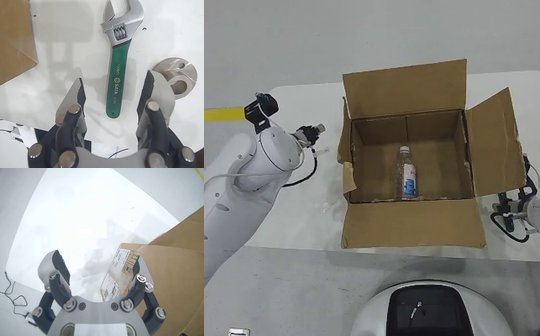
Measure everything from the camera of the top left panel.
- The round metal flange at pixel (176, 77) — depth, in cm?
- I'd estimate 11.7 centimetres.
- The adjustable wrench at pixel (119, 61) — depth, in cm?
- I'd estimate 13.7 centimetres.
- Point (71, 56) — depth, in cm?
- I'd estimate 15.3 centimetres.
